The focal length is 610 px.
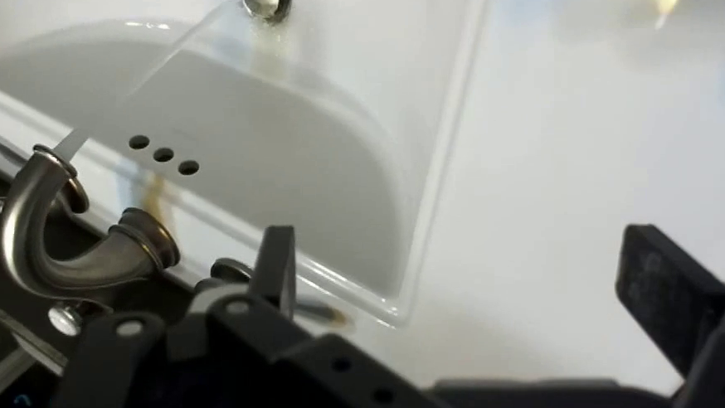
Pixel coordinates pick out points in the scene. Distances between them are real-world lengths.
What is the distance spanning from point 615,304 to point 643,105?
0.11 metres

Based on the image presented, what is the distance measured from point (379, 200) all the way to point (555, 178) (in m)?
0.20

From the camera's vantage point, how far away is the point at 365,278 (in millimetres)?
414

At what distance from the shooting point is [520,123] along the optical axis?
262mm

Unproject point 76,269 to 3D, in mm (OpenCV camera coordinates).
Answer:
(-205, 47, 434)

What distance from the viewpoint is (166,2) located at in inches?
20.85

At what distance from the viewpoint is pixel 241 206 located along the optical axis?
450 millimetres

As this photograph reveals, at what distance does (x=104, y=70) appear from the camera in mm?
541

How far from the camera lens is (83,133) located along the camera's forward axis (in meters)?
0.48

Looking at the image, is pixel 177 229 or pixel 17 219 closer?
pixel 17 219

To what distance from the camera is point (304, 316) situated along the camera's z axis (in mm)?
457

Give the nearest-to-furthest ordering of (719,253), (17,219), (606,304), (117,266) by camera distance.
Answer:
1. (719,253)
2. (606,304)
3. (17,219)
4. (117,266)

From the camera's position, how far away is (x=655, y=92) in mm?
227

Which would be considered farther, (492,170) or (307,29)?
(307,29)

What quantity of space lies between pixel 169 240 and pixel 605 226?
34.2cm

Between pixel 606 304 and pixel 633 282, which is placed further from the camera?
pixel 606 304

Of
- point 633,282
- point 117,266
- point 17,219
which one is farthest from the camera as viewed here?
point 117,266

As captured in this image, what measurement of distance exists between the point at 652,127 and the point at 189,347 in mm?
197

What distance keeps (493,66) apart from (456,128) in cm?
3.8

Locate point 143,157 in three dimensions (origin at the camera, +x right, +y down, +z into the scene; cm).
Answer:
(-17.3, -3.6, 47.4)

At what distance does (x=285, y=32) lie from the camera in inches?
19.24

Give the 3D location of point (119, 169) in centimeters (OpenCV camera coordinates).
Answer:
(-19.2, -2.7, 47.6)

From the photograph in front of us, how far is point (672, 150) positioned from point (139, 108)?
418 millimetres
